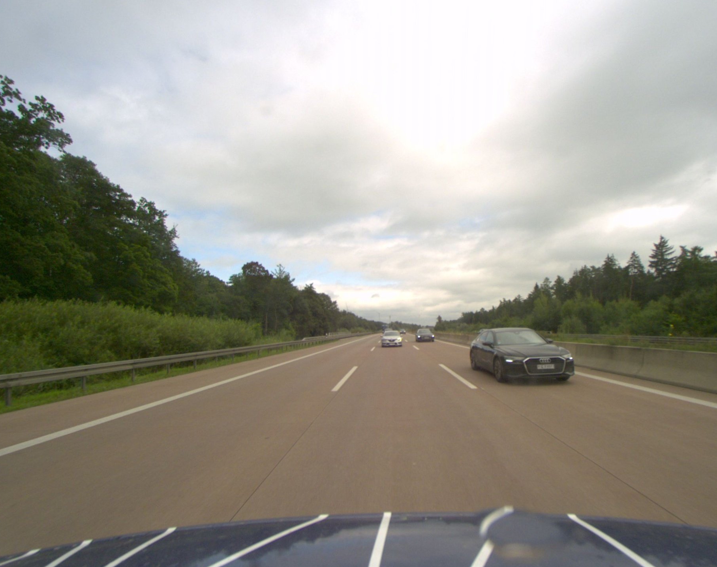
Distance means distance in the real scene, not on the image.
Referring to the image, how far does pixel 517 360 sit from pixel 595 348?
8.22 ft

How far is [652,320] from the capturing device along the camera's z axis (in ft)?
176

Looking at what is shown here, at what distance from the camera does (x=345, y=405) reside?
7771mm

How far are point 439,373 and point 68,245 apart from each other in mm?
36062

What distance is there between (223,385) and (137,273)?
115 ft

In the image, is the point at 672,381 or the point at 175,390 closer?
the point at 672,381

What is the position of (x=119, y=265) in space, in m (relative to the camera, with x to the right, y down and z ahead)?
(-27.01, -1.63, 44.28)

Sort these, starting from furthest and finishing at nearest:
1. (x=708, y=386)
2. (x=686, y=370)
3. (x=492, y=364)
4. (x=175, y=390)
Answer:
(x=492, y=364) → (x=175, y=390) → (x=686, y=370) → (x=708, y=386)

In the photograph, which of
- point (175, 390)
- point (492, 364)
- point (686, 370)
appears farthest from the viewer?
point (492, 364)

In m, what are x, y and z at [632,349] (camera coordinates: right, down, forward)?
(8.15, 1.95, 9.81)

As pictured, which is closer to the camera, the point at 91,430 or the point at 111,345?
the point at 91,430

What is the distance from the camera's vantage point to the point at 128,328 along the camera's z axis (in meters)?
18.8

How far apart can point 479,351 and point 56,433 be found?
11374mm

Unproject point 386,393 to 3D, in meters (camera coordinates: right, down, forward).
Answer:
(0.76, 2.85, 8.94)

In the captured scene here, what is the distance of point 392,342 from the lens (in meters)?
30.4

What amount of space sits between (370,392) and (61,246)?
35.8 meters

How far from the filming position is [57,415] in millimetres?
8206

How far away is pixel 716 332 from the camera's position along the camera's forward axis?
136ft

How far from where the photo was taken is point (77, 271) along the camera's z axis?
113 ft

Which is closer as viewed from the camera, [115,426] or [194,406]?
[115,426]

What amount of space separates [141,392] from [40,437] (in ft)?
16.0

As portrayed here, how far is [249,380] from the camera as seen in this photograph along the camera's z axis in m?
12.8

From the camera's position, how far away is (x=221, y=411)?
7.76 metres
